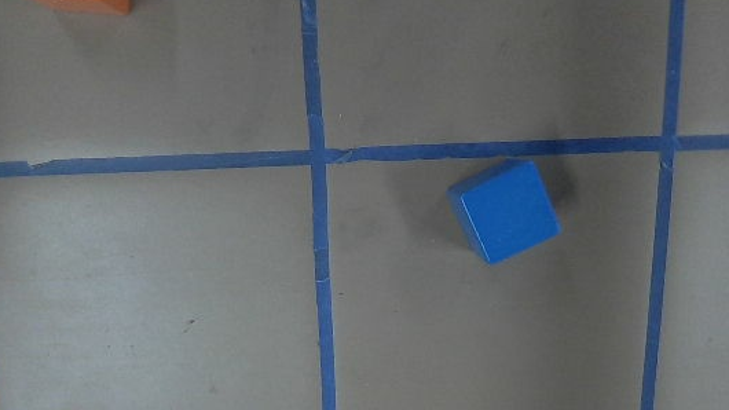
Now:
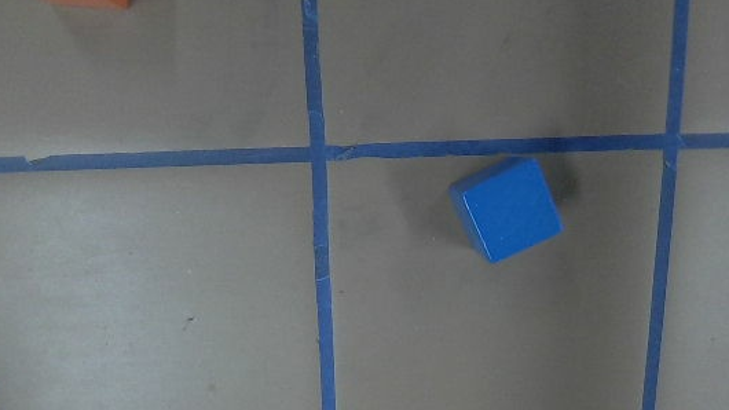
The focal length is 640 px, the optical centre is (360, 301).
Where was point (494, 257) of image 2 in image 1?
[492, 259]
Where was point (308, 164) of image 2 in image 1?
[308, 167]
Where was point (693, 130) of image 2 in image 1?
[690, 131]
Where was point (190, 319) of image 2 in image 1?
[191, 322]
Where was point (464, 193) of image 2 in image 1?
[462, 195]
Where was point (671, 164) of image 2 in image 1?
[668, 165]
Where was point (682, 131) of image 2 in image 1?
[679, 133]
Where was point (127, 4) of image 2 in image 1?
[127, 11]
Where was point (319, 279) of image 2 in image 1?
[319, 282]
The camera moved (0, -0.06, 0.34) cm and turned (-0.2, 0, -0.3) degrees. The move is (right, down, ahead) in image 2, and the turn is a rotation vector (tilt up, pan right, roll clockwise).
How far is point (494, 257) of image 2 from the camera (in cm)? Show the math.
Same point in image 1: (492, 259)
Lens distortion: small
With the camera's turn undone = (492, 259) rotated by (0.2, 0, 0.3) degrees = (492, 257)
Parallax in x = 492 − 494 = -2 px, too small to triangulate
Depth ≈ 39.2 cm
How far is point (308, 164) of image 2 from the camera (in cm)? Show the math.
Same point in image 1: (308, 167)
Lens distortion: small
With the camera's turn undone = (308, 167) rotated by (0.2, 0, 0.3) degrees = (309, 164)
Parallax in x = 309 − 308 = 1 px, too small to triangulate
Depth ≈ 42.4 cm
